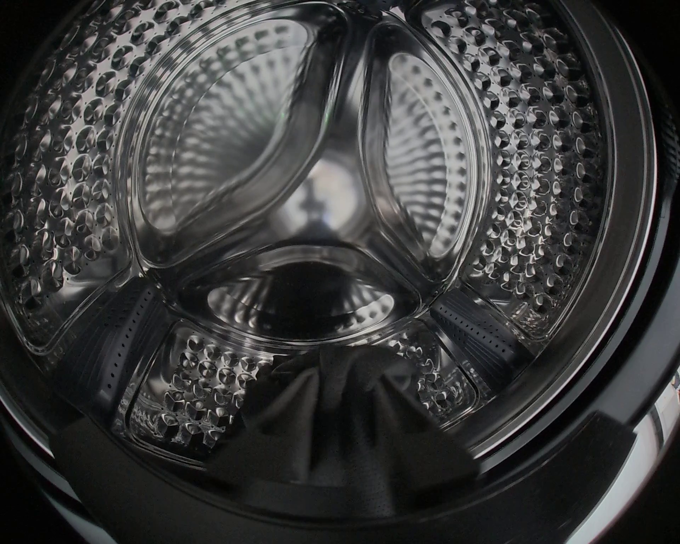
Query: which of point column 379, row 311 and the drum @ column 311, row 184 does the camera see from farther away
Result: Point column 379, row 311 is the farther one.
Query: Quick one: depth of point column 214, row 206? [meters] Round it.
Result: I'd say 0.16 meters.
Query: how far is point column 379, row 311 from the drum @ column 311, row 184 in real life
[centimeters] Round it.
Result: 23 centimeters
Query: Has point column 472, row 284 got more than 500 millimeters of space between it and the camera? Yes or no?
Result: no
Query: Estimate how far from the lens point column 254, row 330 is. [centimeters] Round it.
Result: Approximately 27 centimeters.
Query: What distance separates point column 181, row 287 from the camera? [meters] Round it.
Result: It's roughly 0.19 meters from the lens.
